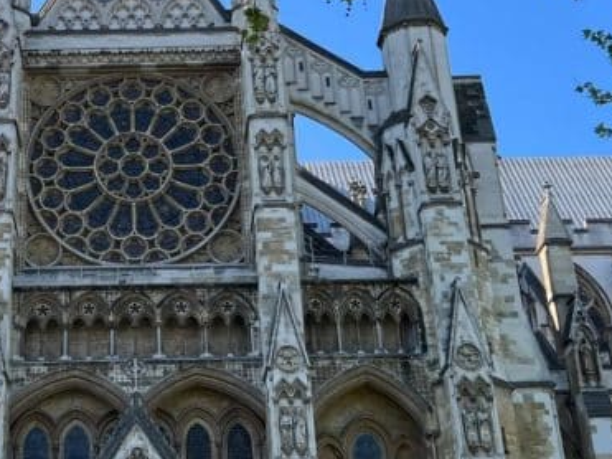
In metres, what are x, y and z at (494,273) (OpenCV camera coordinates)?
(4.09, 0.99, 26.12)

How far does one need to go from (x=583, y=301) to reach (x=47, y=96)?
19.5 meters

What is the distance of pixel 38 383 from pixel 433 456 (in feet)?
26.6

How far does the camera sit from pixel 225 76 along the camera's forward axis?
27419 mm

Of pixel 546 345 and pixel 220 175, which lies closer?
pixel 220 175

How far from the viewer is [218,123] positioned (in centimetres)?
2683

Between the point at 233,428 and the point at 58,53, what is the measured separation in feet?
32.5

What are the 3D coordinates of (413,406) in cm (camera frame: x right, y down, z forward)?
(213, 361, 2358)

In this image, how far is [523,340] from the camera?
1006 inches

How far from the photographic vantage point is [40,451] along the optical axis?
2282 centimetres

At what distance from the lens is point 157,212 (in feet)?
84.3

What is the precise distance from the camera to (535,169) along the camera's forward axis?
162 feet

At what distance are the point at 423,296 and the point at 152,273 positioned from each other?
5747 millimetres

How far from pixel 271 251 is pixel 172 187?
3.38 meters

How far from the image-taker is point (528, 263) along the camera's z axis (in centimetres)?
3968

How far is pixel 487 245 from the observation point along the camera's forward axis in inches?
1035

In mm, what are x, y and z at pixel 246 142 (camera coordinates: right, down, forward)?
(-1355, -1936, 25701)

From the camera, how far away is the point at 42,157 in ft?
85.4

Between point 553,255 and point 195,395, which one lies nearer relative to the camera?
point 195,395

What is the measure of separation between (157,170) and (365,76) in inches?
221
